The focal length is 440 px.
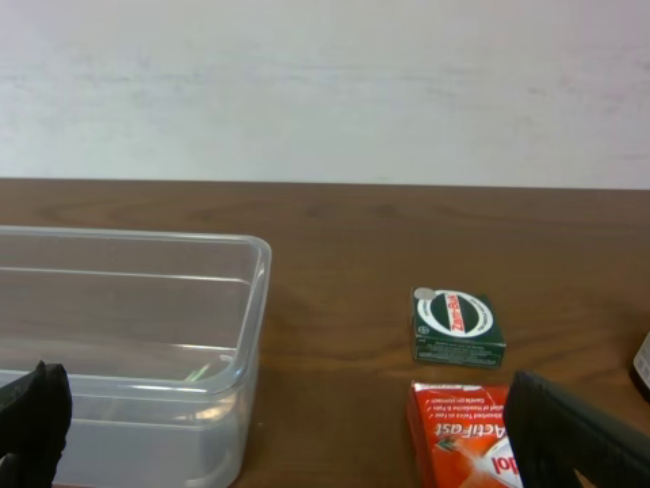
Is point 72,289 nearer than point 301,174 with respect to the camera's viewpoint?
Yes

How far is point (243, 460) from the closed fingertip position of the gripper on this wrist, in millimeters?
193

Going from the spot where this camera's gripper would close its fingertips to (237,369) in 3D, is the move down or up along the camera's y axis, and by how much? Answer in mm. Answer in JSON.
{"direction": "down", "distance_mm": 24}

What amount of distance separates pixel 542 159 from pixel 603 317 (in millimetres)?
278

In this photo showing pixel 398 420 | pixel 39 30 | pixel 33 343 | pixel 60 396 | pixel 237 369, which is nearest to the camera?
pixel 60 396

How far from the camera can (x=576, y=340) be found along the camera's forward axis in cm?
36.5

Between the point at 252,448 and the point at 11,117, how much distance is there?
550 mm

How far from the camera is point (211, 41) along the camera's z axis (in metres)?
0.508

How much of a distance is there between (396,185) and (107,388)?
0.490m

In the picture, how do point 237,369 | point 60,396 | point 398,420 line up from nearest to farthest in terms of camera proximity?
point 60,396 < point 237,369 < point 398,420

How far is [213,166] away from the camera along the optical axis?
58.9 cm

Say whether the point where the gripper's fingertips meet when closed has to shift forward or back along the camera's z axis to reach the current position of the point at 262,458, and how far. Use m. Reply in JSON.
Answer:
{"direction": "forward", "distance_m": 0.166}

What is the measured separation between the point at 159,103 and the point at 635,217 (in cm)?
60.1

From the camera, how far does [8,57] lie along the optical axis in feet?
1.666

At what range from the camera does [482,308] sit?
1.138 ft

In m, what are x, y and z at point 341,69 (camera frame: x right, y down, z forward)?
(0.019, -0.210, 0.533)

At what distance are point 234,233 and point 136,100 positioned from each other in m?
0.228

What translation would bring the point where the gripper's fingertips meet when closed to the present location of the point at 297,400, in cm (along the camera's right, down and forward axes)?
(-1.1, 7.2, 20.5)

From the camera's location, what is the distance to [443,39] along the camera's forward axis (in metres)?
0.522

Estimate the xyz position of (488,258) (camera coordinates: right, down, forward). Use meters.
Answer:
(0.165, 0.014, 0.464)

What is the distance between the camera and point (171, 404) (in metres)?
0.194

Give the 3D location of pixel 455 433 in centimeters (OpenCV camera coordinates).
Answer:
(7.0, 10.2, 24.3)

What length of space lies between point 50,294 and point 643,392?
424 millimetres

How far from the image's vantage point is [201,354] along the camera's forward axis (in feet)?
1.066

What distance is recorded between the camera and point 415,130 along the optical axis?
576 millimetres

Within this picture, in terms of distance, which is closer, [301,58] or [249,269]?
[249,269]

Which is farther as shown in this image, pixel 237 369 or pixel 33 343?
pixel 33 343
